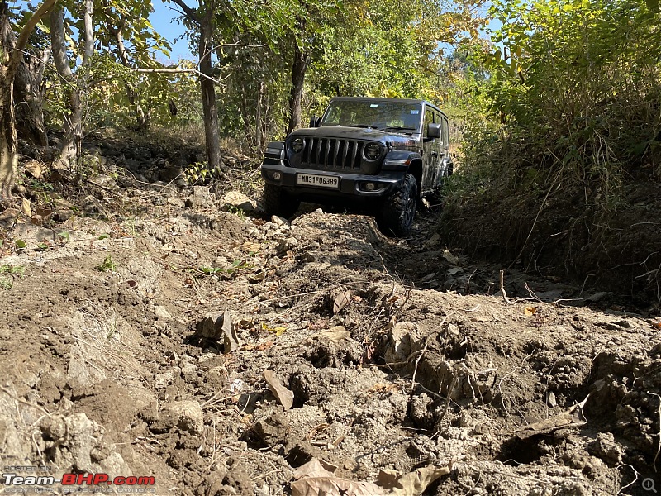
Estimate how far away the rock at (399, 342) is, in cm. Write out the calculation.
Edge pixels: (403, 321), (396, 362)
True span ≈ 26.0 cm
Span in the image = √((403 − 396)² + (362 − 321)²) = 42 px
Focal length ≈ 520 px
Distance from the camera = focal length × true span ÷ span in the image = 520 × 26.0 ÷ 42 = 321.9 cm
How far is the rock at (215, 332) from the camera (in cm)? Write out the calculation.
Edge pixels: (196, 332), (236, 332)
True span ≈ 28.6 cm
Span in the image = 236 − 196 = 40 px
Distance from the camera = focal length × true span ÷ span in the image = 520 × 28.6 ÷ 40 = 371.8 cm
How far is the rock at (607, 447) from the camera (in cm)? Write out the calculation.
Edge pixels: (587, 449), (622, 449)
True span ≈ 15.3 cm
Span in the image = 622 − 587 = 35 px
Distance from the camera = focal length × true span ÷ span in the image = 520 × 15.3 ÷ 35 = 227.3 cm
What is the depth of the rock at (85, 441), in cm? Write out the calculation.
Edge pixels: (43, 451), (126, 462)
True span ≈ 31.9 cm
Span in the image = √((126 − 43)² + (462 − 451)²) = 84 px
Distance from the camera = focal length × true span ÷ span in the image = 520 × 31.9 ÷ 84 = 197.5 cm
